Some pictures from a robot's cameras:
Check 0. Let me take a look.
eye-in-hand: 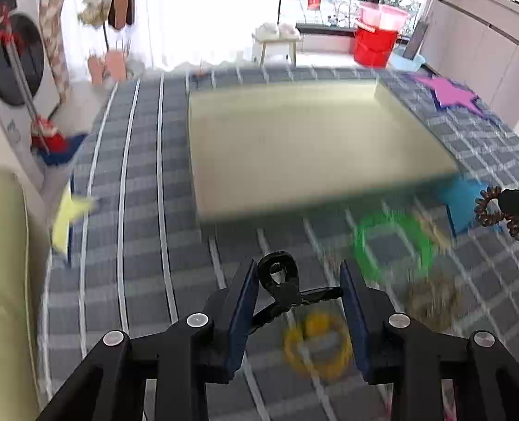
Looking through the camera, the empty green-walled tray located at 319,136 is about 33.2 cm away.
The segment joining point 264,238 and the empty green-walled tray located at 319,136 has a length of 15.7 cm.
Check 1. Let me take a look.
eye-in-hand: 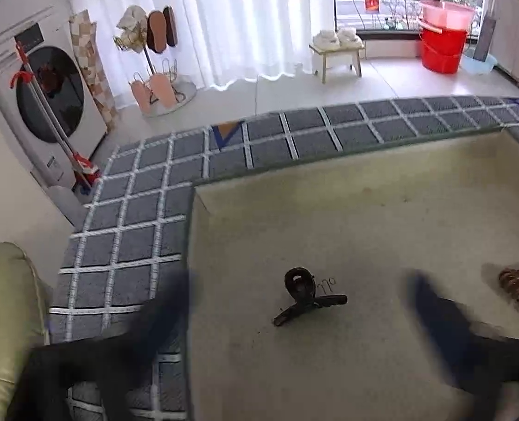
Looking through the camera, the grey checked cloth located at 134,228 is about 23.9 cm away.
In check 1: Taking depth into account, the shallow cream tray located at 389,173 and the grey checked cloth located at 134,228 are 22.3 cm apart.
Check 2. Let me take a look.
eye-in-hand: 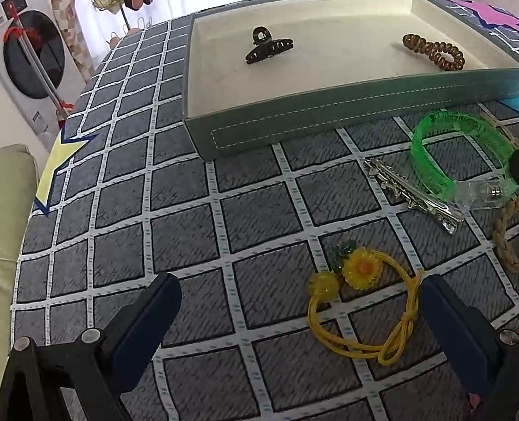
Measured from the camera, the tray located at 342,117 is 16.4 cm away.
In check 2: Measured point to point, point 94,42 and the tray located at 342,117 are 201.3 cm apart.
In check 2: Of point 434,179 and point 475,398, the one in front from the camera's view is point 475,398.
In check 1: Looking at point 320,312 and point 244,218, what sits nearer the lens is point 320,312.
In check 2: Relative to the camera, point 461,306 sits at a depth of 7.2 cm.
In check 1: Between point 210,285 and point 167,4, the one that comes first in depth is point 210,285.
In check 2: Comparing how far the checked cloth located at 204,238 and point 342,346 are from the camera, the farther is the checked cloth located at 204,238.
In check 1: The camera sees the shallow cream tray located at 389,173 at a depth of 20.8 cm.
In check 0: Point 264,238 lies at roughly 24.7 cm from the camera.
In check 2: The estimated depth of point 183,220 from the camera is 15.4 cm.
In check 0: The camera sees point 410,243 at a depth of 24.2 cm.
